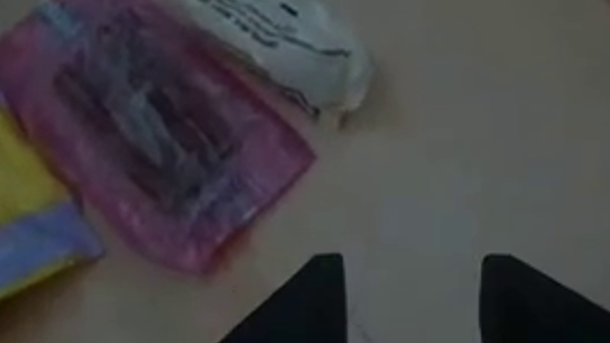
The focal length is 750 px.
Operator: Estimate the distance from the camera to the spot at pixel 47,316. Reply in plain English.
Robot: Somewhere near 215 mm.
Operator: Estimate how far from the lens the spot at pixel 403,116 is. Reply in plain English.
Robot: Estimated at 196 mm.
Operator: depth of the spot at pixel 139,249
Reply in plain English.
Robot: Roughly 209 mm.
Operator: Is the spot at pixel 130,79 less than 300 mm away from where the picture was taken?
Robot: yes
Operator: Determine the distance from the spot at pixel 143,67 to the spot at pixel 403,116. Reply in plain English.
Robot: Approximately 81 mm.
Operator: For this image, determine the depth of the spot at pixel 413,51. Reply in plain English.
Robot: Estimated at 201 mm.
